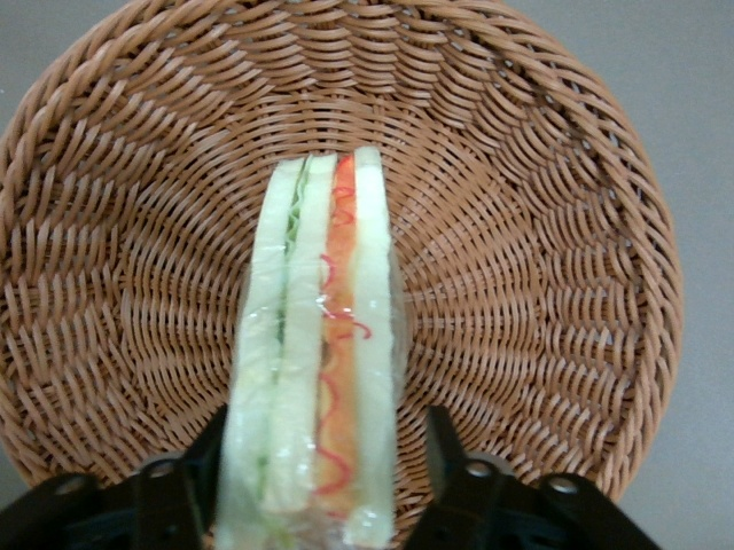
Prompt: Give the pixel coordinates of a sandwich.
Response: column 317, row 344

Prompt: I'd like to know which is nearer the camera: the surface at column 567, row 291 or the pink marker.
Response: no pink marker in this image

